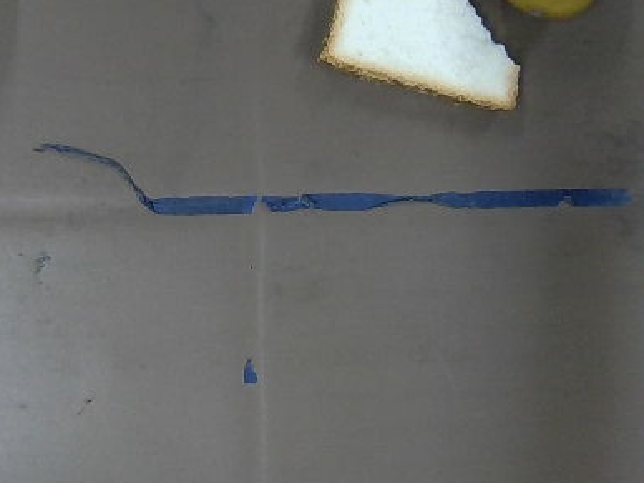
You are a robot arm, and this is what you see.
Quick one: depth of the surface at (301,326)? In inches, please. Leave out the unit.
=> 17.3
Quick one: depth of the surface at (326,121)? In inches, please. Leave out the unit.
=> 17.0
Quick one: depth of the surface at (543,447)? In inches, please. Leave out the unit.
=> 18.2
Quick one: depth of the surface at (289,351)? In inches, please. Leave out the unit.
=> 17.3
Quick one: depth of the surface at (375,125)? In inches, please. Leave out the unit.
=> 17.1
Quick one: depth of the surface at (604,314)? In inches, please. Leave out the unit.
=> 18.1
